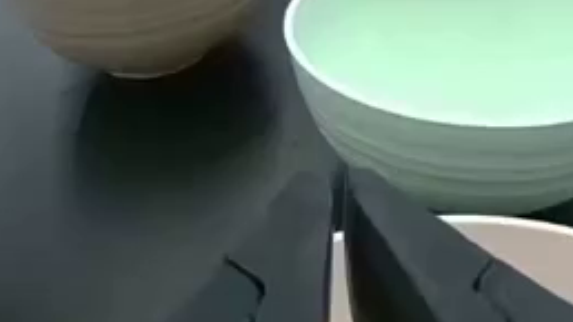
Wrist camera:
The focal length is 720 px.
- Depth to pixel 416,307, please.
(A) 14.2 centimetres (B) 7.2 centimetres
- B
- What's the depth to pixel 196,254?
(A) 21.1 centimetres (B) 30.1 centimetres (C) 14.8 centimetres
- B
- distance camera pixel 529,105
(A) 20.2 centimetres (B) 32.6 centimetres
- B
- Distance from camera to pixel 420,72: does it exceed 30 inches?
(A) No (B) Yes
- A
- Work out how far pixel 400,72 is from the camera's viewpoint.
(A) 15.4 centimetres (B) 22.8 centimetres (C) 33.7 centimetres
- C
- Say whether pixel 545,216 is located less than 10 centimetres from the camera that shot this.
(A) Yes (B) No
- B
